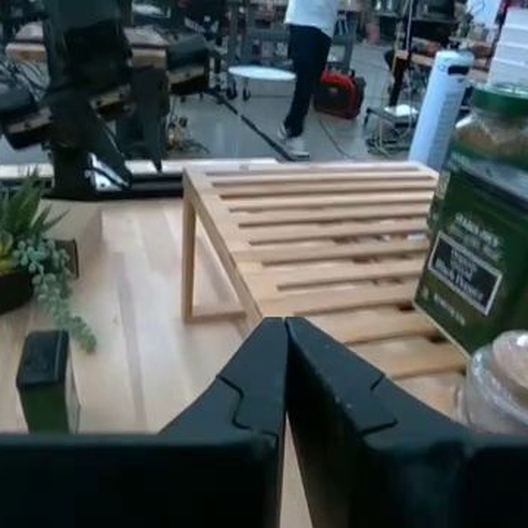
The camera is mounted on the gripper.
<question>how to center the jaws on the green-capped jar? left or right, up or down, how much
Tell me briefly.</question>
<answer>Just 0.145 m to the right and 0.029 m up.</answer>
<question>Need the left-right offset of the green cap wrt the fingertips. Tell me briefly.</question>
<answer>Maybe 0.148 m to the right.</answer>
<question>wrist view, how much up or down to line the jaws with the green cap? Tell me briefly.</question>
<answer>0.048 m up in the wrist view.</answer>
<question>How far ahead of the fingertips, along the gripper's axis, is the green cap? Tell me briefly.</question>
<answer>About 0.196 m, forward only.</answer>
